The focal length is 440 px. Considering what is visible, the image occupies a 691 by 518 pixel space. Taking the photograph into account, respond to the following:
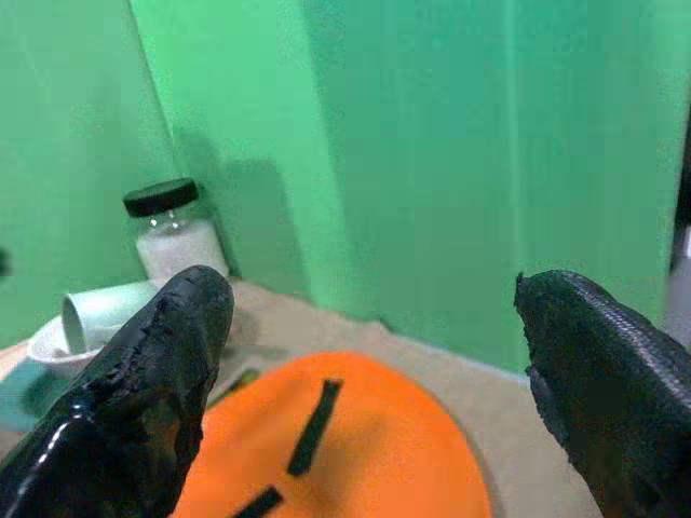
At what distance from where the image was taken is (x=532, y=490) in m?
0.254

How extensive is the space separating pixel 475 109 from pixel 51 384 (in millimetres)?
480

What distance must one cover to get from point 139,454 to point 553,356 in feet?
0.243

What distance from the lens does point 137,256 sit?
65.1 cm

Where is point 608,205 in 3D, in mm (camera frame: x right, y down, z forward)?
(149, -28, 245)

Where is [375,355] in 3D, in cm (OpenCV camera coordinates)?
(2.8, 9.3, 40.3)

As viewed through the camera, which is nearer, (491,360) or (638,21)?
(638,21)

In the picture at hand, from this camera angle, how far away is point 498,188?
0.291 m

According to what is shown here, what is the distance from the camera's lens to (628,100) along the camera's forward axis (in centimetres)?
22.0

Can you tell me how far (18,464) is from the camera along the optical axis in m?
0.051

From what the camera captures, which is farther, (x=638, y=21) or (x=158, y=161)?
(x=158, y=161)

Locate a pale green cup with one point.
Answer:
(103, 308)

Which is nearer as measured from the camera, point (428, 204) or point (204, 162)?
point (428, 204)

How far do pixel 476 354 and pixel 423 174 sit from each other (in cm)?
15.6

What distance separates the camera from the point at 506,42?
25.2 centimetres

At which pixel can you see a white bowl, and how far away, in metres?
(59, 343), 0.451 metres

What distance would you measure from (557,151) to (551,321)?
0.662 ft

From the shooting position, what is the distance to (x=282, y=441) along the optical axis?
1.069ft

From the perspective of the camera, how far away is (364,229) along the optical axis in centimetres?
40.5
